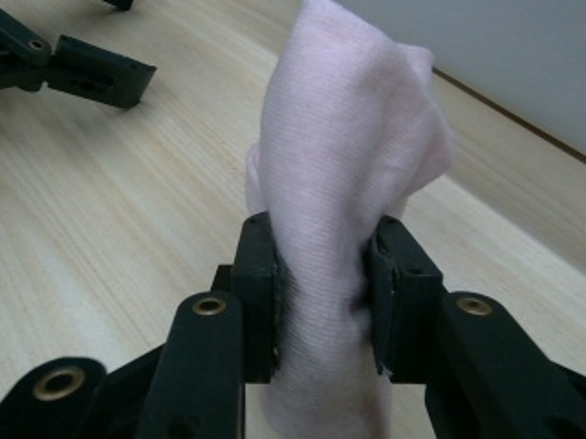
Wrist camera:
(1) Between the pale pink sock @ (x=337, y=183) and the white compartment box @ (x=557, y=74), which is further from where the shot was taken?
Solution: the white compartment box
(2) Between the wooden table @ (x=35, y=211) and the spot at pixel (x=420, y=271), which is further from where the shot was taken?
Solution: the wooden table @ (x=35, y=211)
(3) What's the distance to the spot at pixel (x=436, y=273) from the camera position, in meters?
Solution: 0.072 meters
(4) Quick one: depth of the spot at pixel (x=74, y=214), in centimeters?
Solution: 16.4 centimeters
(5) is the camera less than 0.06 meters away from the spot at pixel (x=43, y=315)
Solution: no
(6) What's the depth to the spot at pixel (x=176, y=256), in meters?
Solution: 0.154 meters
